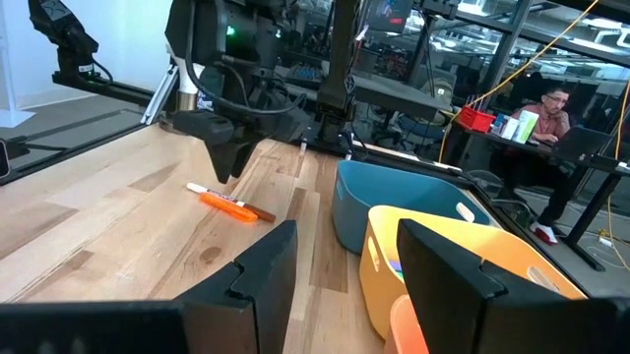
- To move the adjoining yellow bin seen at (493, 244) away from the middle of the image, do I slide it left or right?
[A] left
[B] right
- [B] right
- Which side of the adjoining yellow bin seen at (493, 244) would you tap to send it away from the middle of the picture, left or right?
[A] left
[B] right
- [A] left
